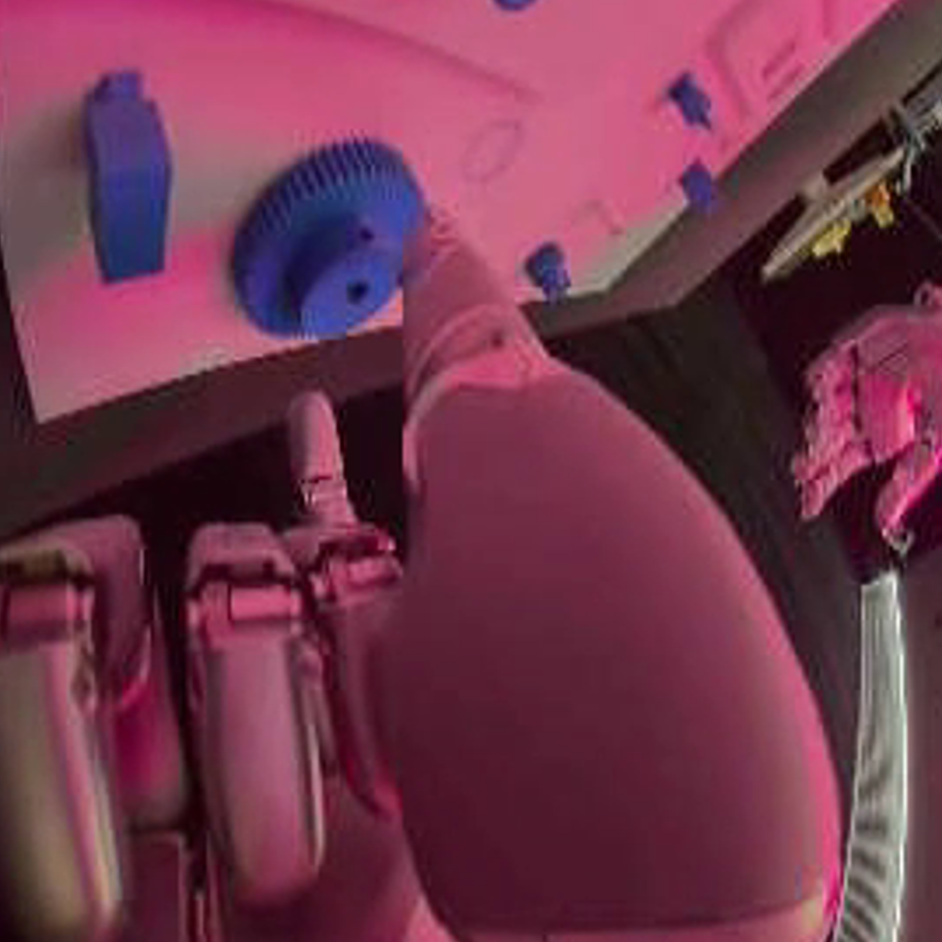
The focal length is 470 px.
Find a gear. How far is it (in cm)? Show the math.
Location: (330, 232)
Opposite edges: (251, 321), (407, 165)
Apparent span = √((407 − 251)² + (321 − 165)²) = 221 px
Actual span ≈ 5.9 cm
Depth = focal length × actual span / apparent span = 470 × 5.9 / 221 = 12.5 cm
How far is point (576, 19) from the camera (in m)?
0.11
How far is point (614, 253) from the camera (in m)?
0.32
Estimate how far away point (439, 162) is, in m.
0.14
